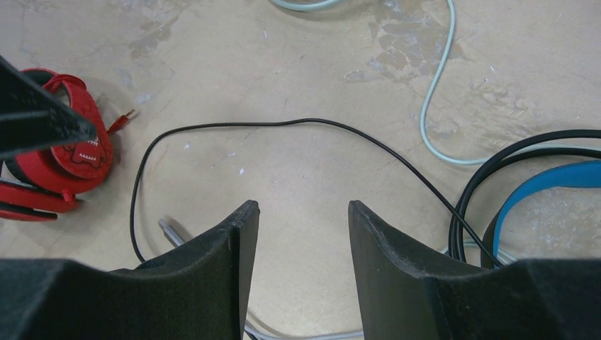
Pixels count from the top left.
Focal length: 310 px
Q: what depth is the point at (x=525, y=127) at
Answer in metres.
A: 0.274
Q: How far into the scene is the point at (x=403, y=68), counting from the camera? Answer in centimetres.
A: 30.5
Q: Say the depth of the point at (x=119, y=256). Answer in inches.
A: 12.8
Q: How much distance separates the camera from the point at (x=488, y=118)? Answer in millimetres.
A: 281
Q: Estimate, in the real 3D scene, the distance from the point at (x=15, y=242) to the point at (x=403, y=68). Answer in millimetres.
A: 477
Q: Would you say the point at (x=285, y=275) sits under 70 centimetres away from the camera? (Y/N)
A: Y
